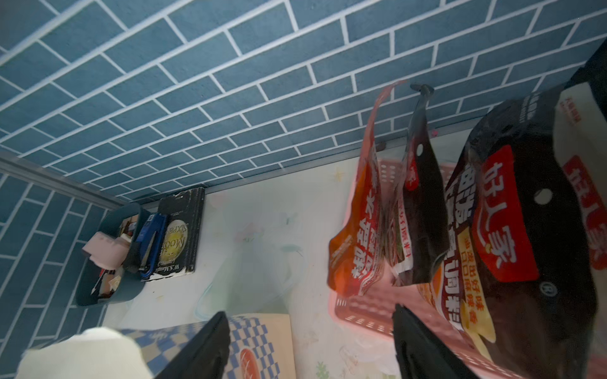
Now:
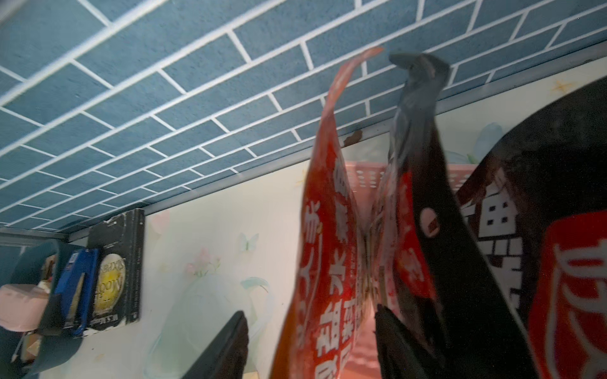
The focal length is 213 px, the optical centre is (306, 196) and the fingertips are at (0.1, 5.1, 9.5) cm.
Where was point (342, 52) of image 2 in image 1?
[378, 83]
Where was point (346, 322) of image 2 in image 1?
[370, 257]
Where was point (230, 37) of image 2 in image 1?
[307, 68]
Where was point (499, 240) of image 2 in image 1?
[466, 190]
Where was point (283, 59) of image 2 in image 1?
[337, 84]
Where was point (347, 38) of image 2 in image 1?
[382, 74]
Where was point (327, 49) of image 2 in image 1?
[368, 80]
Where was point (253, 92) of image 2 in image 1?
[312, 104]
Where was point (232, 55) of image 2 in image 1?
[306, 79]
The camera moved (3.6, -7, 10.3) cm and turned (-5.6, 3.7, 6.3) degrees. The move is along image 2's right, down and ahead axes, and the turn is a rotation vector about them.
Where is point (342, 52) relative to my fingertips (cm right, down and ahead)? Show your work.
Match in image 1: (378, 83)
Lens distortion: small, but non-square pixels can throw off triangulation
Depth ~ 24.9 cm
Right of the camera ~ 4.3 cm
Down from the camera ~ -15.7 cm
Offset = (right, down, depth) - fingertips = (4.3, -15.7, 24.9) - (0.1, 5.1, 9.5) = (4.2, -20.8, 15.4) cm
Between the fingers? no
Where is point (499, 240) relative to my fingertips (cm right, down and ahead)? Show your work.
Match in image 1: (466, 190)
Lens distortion: small
With the camera's turn undone = (466, 190) rotated by (5.6, -3.7, -6.3) degrees = (444, 154)
Shift in y = 154 - 240 = -86 px
Pixels from centre = 154 - 196 = -42 px
Depth = (focal length * move down - pixels from centre * move ahead) / shift = (213 * (-7) - (-42) * 10.3) / (-86) = (-1491 - (-432.6)) / (-86) = -1058.4 / (-86) = 12.3 cm
Right of the camera ~ 11.2 cm
Down from the camera ~ 2.4 cm
Offset = (right, down, depth) - fingertips = (11.2, 2.4, 12.3) - (0.1, 5.1, 9.5) = (11.1, -2.7, 2.8) cm
Between the fingers? no
